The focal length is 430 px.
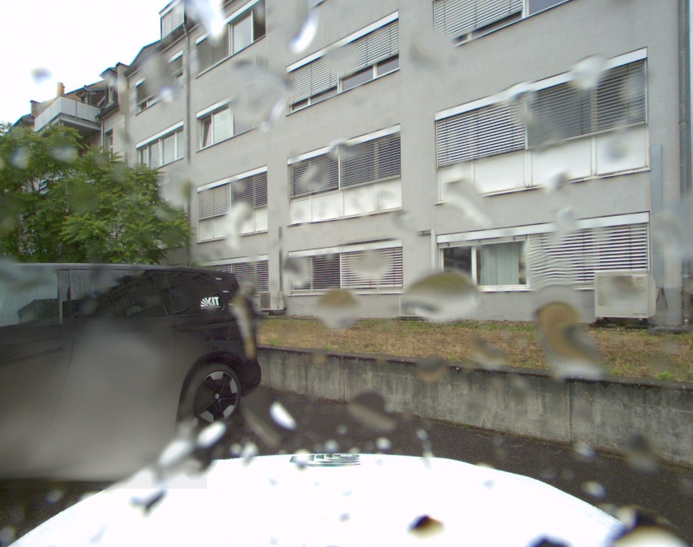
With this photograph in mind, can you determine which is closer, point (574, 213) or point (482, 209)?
point (574, 213)

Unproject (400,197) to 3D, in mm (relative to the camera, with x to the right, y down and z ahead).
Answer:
(1425, -2045, 11844)

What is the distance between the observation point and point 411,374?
5.16 meters

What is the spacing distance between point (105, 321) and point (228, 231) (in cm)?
1272

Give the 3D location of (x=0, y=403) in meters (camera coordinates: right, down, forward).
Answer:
(-2.76, 1.01, 3.16)

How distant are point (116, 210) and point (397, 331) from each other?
35.0ft

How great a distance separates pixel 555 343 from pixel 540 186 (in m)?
4.73

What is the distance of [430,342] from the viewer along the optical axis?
666cm

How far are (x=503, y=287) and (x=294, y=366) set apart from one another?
232 inches

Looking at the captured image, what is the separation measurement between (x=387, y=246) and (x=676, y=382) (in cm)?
841

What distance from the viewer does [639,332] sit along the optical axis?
7.29 metres

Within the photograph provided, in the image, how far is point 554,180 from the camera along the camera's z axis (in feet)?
31.5

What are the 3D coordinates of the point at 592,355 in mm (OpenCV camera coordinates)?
(2831, 947, 5101)

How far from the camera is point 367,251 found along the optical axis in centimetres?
1229

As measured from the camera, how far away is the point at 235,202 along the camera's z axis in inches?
634

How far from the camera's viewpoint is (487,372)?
4645 mm

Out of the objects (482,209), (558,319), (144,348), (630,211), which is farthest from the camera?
(482,209)

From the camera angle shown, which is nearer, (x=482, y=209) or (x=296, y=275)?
(x=482, y=209)

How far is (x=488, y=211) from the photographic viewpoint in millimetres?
10263

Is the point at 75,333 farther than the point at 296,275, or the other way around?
the point at 296,275

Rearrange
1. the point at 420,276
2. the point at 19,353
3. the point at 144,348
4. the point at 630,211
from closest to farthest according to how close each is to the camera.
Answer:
the point at 19,353, the point at 144,348, the point at 630,211, the point at 420,276

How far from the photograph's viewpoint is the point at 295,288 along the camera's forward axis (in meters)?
14.1

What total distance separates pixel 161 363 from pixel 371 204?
29.7 feet
